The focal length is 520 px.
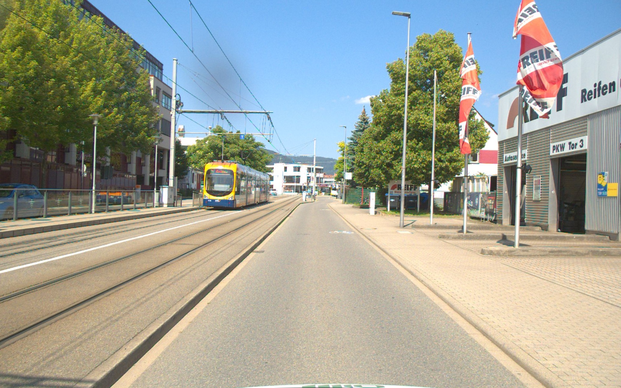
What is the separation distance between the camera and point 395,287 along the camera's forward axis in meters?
8.37

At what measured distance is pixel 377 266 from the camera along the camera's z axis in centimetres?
1077

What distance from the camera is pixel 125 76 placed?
1440 inches

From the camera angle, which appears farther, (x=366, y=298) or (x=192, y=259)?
(x=192, y=259)

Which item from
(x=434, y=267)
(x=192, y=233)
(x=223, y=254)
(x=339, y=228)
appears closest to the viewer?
(x=434, y=267)

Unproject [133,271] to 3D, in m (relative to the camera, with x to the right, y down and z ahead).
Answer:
(-3.06, 1.29, 8.78)

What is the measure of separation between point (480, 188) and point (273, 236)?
19.5m

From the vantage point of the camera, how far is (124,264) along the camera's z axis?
962cm

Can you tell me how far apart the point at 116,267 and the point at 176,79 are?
29.8 metres

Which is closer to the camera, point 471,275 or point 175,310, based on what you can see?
point 175,310

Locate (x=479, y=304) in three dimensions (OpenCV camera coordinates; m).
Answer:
(2.19, 1.44, 6.95)

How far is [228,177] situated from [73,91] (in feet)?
41.8

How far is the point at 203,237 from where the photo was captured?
50.6 ft

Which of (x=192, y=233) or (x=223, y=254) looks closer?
(x=223, y=254)

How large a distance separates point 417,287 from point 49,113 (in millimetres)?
21789

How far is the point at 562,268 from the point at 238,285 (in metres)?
6.42

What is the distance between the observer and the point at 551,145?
22.1m

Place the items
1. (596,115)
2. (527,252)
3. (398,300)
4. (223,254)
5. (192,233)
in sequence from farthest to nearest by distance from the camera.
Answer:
(596,115) > (192,233) > (527,252) > (223,254) > (398,300)

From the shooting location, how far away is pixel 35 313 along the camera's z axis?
5.75m

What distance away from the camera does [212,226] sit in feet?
64.0

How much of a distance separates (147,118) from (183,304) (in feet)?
109

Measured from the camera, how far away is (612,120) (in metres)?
17.8

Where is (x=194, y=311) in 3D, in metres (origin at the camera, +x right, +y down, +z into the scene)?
(-1.55, 1.47, 6.67)
